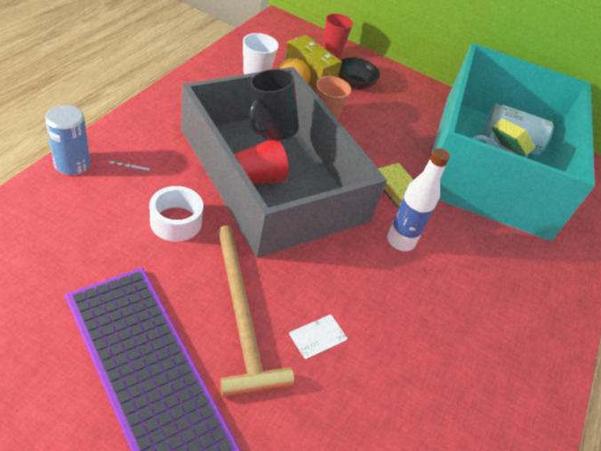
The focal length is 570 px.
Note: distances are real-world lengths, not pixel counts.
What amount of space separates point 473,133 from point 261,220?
0.706m

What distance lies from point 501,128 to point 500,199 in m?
0.162

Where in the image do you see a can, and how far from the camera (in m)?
(68,140), 1.046 m

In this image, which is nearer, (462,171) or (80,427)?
(80,427)

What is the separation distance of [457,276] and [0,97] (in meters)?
2.132

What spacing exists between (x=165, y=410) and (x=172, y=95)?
0.763 m

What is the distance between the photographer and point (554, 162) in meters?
1.383

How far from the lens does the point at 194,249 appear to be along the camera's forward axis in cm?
104.7

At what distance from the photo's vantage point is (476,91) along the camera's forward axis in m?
1.469

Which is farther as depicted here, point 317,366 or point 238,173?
point 238,173

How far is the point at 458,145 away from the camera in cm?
113.9

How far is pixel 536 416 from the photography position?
3.078ft

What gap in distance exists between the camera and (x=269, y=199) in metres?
1.159

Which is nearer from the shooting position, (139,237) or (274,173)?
(139,237)

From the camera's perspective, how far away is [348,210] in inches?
43.03

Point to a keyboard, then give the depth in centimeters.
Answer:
(147,368), 86.6 centimeters

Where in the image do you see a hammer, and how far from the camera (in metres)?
[246, 332], 0.922 metres

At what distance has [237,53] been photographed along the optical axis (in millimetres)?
1490

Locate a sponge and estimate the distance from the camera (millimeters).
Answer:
(513, 137), 1190 millimeters

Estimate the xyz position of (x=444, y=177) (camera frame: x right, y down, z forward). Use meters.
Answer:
(0.305, -0.101, 1.203)

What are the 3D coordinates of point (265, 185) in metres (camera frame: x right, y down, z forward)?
(-0.073, -0.082, 1.182)
